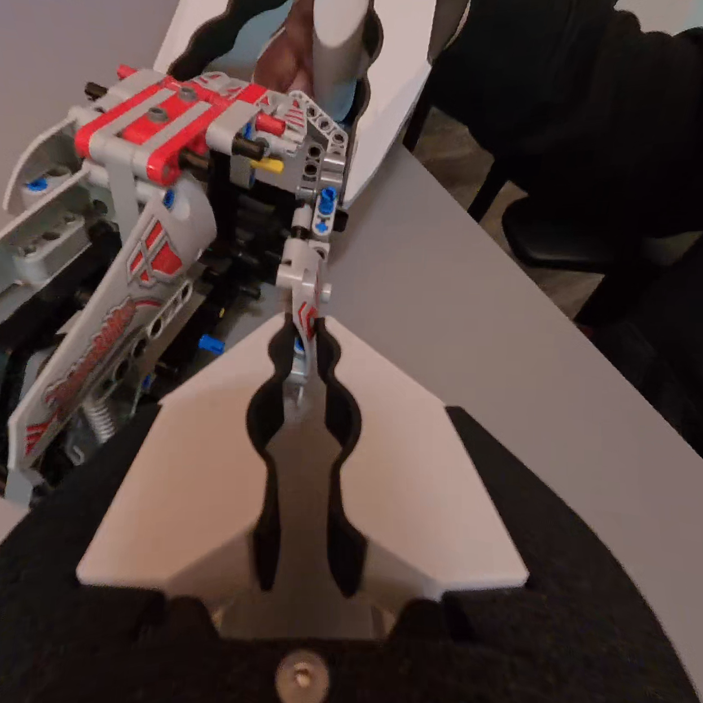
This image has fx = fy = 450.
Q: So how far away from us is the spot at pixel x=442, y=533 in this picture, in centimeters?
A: 7.1cm
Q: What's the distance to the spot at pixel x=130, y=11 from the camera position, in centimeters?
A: 32.7cm
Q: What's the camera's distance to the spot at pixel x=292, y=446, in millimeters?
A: 178mm
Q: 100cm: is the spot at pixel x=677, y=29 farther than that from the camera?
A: yes
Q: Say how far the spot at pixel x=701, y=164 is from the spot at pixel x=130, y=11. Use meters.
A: 0.414m
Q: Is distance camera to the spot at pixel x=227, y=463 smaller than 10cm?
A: yes
